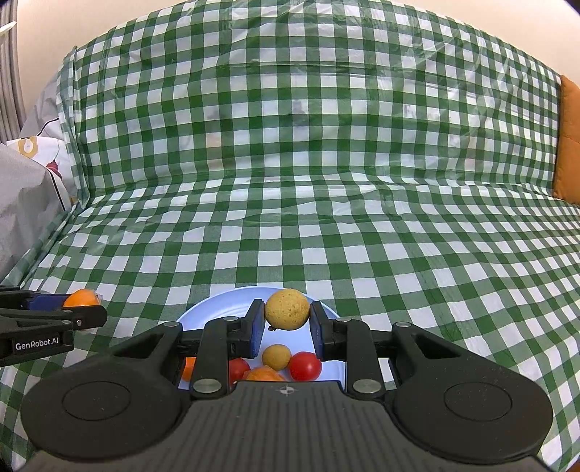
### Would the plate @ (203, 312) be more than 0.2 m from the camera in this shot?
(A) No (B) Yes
B

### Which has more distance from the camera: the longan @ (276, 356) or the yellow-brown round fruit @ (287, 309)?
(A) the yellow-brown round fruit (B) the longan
B

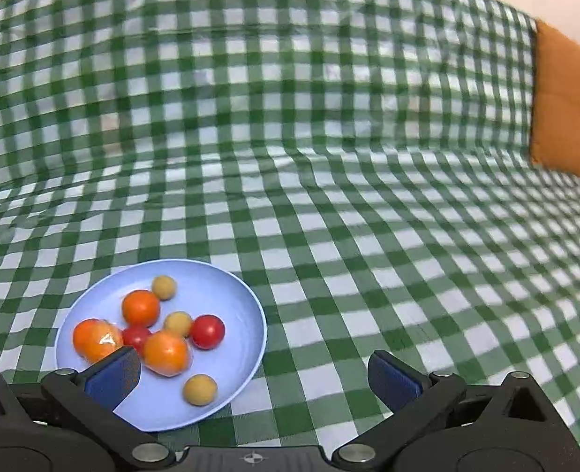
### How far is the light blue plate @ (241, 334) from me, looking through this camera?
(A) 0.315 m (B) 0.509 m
A

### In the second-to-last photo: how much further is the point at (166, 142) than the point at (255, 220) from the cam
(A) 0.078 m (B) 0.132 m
A

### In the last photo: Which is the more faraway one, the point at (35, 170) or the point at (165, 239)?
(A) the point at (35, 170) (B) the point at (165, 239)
A

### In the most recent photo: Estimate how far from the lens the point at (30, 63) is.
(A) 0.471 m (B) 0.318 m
A

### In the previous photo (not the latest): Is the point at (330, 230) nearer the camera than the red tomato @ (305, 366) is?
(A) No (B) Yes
A

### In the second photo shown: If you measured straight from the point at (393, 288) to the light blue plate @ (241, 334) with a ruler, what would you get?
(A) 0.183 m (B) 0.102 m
A

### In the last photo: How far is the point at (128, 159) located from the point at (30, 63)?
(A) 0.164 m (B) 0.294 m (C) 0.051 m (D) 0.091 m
B

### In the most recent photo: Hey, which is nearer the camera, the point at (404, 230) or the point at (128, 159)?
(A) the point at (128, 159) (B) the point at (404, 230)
B

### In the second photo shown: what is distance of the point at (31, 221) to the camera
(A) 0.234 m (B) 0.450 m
B

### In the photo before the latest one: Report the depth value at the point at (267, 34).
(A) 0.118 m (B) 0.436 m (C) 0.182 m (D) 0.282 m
B

